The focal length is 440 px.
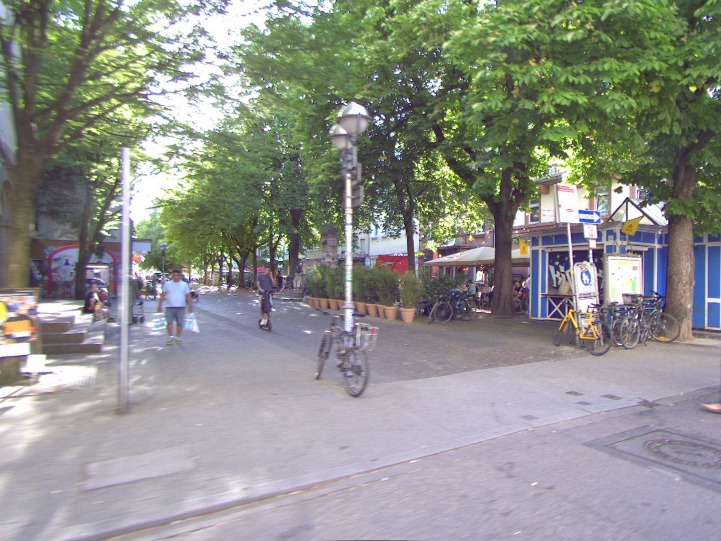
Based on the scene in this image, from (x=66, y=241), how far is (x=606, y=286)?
100 feet

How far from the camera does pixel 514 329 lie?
11.8 metres

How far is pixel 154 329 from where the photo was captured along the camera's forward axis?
1223cm

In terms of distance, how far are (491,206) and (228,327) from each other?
1045 centimetres

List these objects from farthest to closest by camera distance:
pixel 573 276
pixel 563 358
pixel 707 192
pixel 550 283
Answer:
pixel 550 283, pixel 707 192, pixel 573 276, pixel 563 358

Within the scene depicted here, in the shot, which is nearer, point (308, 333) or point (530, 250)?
point (308, 333)

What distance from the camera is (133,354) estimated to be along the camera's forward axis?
8.51 meters

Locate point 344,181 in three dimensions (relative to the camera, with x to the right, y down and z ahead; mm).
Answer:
(-219, -1223, 6348)

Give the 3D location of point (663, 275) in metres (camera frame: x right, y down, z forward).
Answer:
(7.95, 0.12, 11.33)

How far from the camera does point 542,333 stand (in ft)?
35.8

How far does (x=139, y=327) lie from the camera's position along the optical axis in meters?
12.8

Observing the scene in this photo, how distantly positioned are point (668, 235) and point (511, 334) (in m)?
4.73

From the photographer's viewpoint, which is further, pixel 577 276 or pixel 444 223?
pixel 444 223

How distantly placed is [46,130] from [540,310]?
1412 cm

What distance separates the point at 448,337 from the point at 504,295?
644cm

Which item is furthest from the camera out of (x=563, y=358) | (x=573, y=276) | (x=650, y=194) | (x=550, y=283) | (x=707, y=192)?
(x=550, y=283)

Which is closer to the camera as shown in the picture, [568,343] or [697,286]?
[568,343]

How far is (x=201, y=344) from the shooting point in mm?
9644

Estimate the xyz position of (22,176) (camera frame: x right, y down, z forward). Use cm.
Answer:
(-454, -121, 617)

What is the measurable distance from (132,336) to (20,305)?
494cm

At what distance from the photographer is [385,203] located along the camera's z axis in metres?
23.8

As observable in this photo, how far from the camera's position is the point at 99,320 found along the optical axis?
12562 millimetres

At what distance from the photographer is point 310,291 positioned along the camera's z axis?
23.5 m
